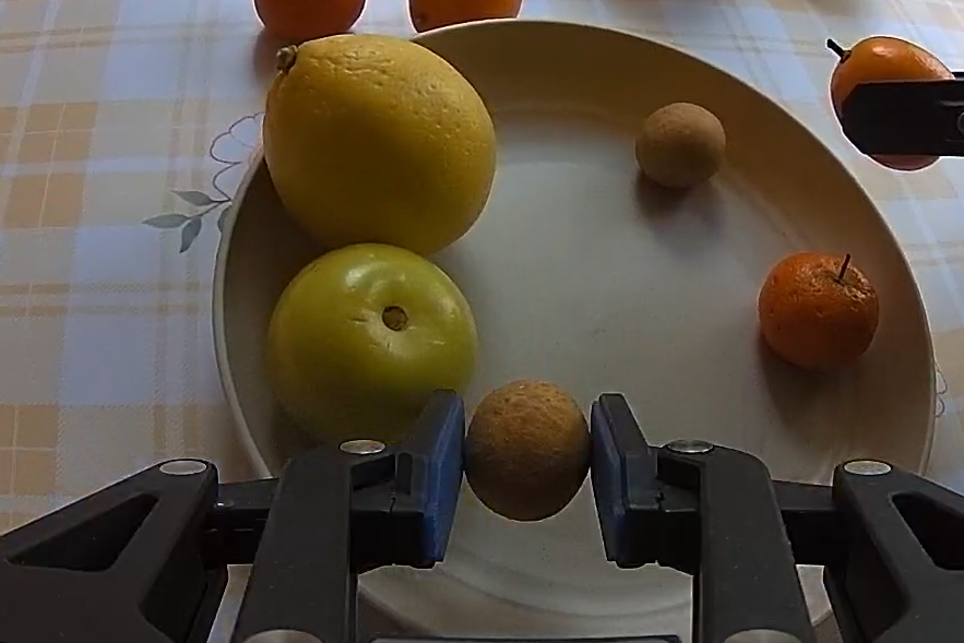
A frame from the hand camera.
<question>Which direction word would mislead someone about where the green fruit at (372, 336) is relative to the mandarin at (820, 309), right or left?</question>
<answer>right</answer>
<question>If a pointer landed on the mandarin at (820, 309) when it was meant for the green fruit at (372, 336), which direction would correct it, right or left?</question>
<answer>left</answer>
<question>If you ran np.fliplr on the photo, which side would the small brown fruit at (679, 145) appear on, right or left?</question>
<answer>left</answer>
